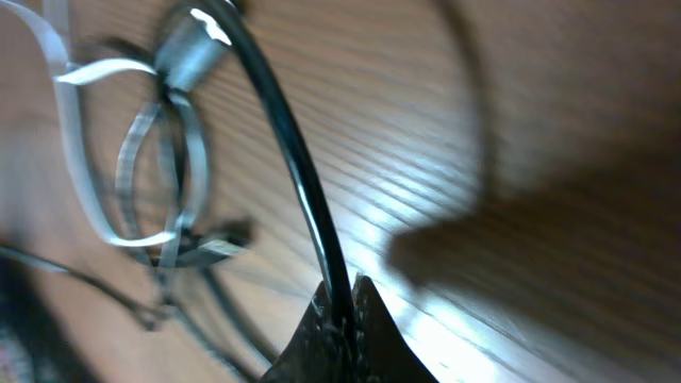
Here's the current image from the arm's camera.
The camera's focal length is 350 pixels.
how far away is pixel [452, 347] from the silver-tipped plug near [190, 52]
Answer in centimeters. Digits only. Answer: 14.2
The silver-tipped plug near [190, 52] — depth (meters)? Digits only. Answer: 0.137
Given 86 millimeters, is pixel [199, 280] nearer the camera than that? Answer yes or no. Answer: No.
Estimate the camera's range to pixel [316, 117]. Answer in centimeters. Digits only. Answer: 11.3
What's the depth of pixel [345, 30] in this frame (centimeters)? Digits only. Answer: 10.1
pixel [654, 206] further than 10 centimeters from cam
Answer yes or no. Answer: No.
